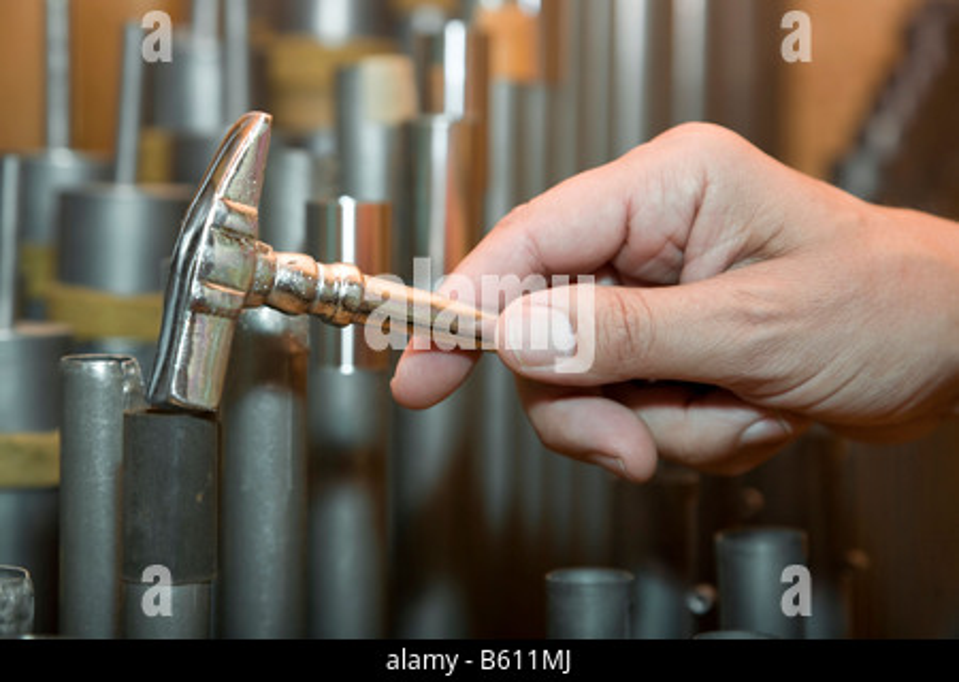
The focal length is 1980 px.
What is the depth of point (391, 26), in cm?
72.6
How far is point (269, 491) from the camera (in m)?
0.486
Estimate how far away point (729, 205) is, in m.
0.492
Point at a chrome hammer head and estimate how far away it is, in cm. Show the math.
Location: (212, 271)
Edge pixels: (177, 408), (252, 114)
Apparent size = √((252 − 177)² + (408 − 114)²) = 303 px
Actual size ≈ 6.6 cm
Distance = focal length × actual size / apparent size = 1980 × 6.6 / 303 = 43.1 cm
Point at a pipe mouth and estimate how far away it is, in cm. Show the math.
Location: (761, 540)
Edge pixels: (717, 540), (804, 538)
Apparent size = √((804 − 717)² + (540 − 538)²) = 87 px
Actual size ≈ 2.3 cm
Distance = focal length × actual size / apparent size = 1980 × 2.3 / 87 = 52.3 cm
